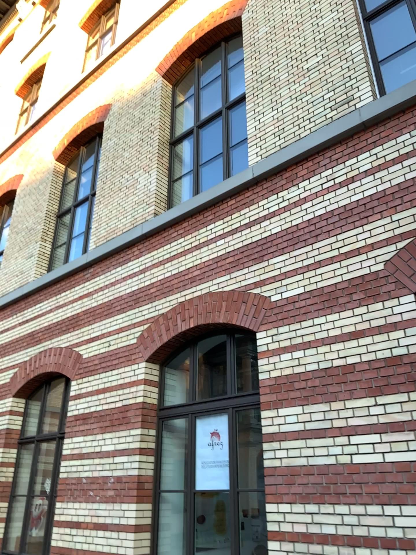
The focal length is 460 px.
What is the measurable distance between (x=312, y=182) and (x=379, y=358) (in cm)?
198

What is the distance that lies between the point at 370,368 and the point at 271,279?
140 cm

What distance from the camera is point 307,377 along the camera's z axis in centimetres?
411

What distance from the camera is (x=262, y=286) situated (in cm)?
479

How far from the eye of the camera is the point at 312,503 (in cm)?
372

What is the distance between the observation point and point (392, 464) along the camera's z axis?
341 centimetres

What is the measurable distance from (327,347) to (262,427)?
3.17ft

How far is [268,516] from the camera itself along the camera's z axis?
13.1ft

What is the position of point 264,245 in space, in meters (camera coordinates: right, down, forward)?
(0.61, -0.29, 4.94)

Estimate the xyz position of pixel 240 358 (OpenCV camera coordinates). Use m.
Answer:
(0.36, 0.93, 4.97)

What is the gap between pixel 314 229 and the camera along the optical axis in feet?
15.2

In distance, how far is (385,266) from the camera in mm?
3961

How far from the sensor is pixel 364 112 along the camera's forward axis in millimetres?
4613

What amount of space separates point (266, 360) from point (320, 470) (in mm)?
1114

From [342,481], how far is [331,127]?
11.1ft

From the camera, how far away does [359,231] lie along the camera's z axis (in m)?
4.25

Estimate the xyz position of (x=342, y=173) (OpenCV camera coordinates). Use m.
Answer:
(1.35, -0.98, 4.60)
